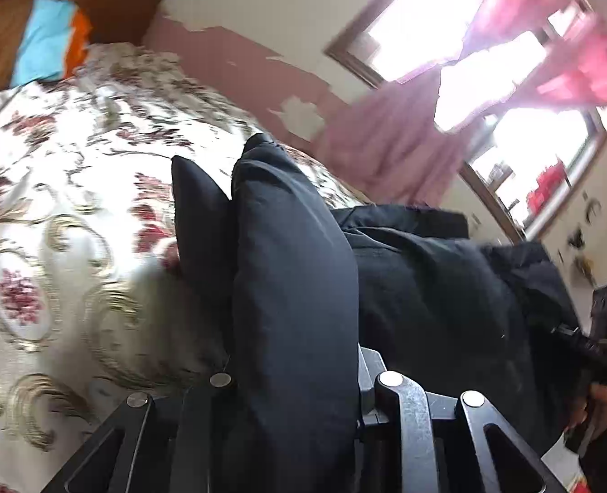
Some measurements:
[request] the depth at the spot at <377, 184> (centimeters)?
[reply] That's 126.7 centimeters.
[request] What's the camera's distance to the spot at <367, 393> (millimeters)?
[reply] The camera is 80 millimeters from the spot at <367, 393>.
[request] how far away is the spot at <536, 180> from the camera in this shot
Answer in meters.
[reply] Looks like 1.297 meters.
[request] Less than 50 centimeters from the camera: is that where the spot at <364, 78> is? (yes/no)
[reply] no
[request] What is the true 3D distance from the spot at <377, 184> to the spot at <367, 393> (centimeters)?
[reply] It comes to 127.8 centimeters.
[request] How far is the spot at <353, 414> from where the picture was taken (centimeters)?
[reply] 7.7 centimeters or so.
